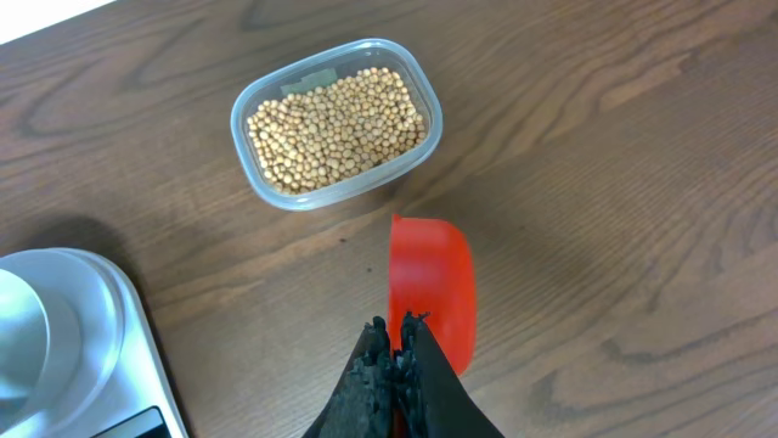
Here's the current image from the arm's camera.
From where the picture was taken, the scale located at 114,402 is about 0.303 m away.
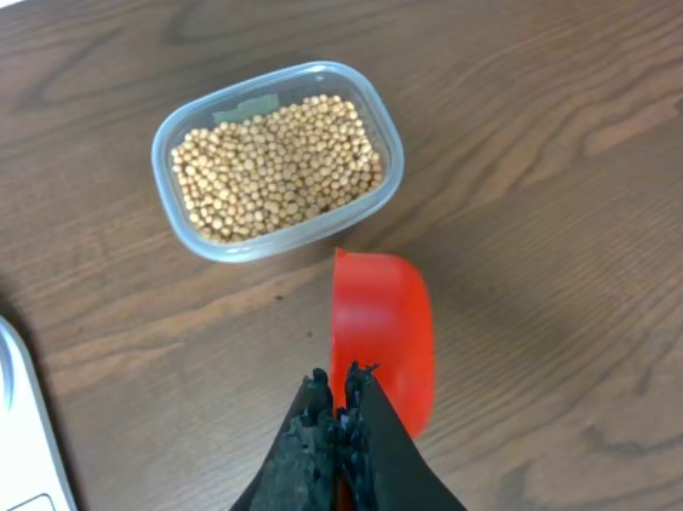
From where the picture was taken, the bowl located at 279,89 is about 0.328 m away.
